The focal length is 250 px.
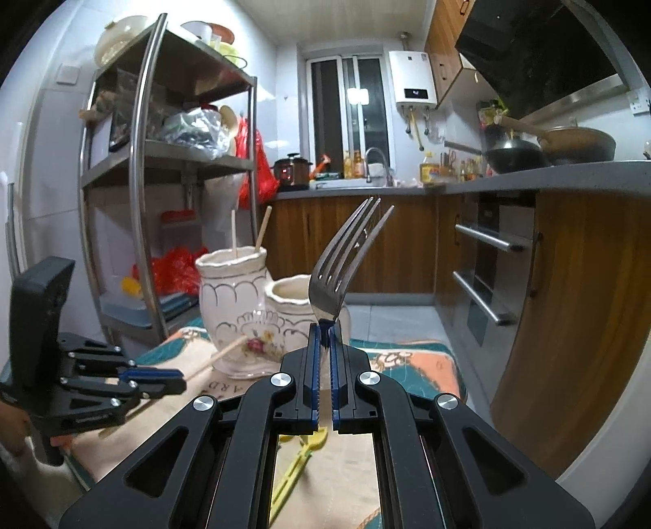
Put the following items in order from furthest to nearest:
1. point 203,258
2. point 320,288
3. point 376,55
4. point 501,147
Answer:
point 376,55 → point 501,147 → point 203,258 → point 320,288

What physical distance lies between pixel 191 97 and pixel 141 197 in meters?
0.782

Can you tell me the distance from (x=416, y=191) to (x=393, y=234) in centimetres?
31.6

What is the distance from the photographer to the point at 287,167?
1669 millimetres

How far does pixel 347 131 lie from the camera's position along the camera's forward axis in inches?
81.20

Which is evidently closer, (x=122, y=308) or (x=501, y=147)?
(x=122, y=308)

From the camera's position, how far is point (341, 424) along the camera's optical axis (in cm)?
6.7

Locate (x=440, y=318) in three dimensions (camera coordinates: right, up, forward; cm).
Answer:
(70.3, -30.9, 141.5)

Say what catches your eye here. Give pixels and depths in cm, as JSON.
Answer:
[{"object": "steel fork", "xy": [327, 296], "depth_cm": 11.9}, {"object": "metal shelf rack", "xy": [138, 195], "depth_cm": 39.7}, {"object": "holder", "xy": [239, 309], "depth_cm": 24.0}]

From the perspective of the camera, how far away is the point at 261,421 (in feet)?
0.195

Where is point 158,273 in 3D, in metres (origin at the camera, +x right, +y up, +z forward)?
(-0.479, -0.014, 0.602)

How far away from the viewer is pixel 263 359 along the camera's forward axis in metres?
0.263

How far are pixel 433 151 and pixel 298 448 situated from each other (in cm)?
218.2

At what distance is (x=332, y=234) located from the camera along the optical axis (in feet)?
5.347

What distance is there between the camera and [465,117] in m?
1.462

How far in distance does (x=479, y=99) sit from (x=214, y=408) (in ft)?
6.944

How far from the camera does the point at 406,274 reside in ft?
5.250

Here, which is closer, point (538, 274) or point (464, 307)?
point (538, 274)
